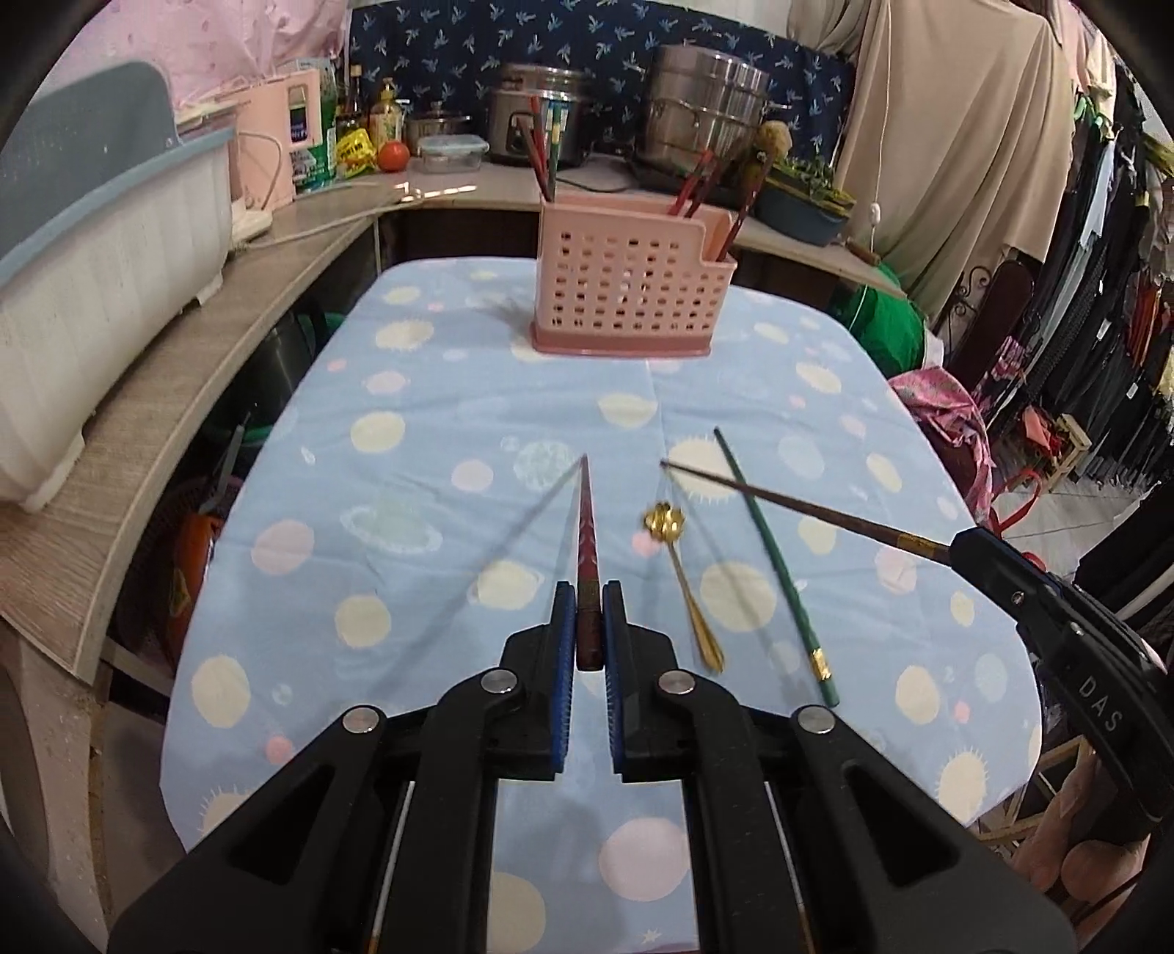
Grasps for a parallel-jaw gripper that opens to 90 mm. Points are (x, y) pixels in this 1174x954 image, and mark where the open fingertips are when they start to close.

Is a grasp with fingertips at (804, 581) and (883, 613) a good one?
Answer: No

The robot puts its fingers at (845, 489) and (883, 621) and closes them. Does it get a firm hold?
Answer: Yes

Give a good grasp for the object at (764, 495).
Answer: [[847, 476], [869, 606]]

